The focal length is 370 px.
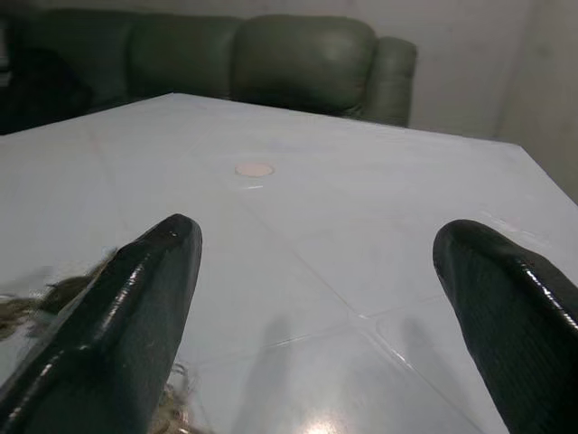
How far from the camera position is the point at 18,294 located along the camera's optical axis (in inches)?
9.36

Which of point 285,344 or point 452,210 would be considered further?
point 452,210

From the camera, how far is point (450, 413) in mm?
181

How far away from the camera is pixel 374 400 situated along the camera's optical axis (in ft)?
0.609

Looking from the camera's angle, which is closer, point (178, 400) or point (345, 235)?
point (178, 400)

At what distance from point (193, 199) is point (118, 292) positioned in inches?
12.90

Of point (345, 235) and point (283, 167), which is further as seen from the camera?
point (283, 167)

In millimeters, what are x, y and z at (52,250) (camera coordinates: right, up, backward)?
(-183, -30, -285)

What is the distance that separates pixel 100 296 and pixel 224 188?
1.167 ft

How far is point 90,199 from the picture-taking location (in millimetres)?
367

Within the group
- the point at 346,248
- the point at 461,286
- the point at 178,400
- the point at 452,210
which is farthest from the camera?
the point at 452,210

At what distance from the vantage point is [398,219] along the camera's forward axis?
0.368 metres

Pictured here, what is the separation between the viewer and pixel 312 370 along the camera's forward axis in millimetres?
200

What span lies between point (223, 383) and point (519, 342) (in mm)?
157

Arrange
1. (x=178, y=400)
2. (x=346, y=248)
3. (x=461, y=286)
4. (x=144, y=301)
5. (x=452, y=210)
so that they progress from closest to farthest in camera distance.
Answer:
(x=144, y=301) < (x=461, y=286) < (x=178, y=400) < (x=346, y=248) < (x=452, y=210)

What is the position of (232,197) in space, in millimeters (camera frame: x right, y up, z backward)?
(-59, 15, -391)

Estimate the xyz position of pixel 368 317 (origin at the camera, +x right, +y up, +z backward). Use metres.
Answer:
(0.052, -0.069, -0.240)

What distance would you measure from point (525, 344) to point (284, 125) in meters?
0.755

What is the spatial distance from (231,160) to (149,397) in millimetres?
437

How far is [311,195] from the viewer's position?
16.06 inches

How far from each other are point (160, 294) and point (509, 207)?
43.2 cm

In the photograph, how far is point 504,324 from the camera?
0.072 m

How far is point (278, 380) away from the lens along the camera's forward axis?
193mm
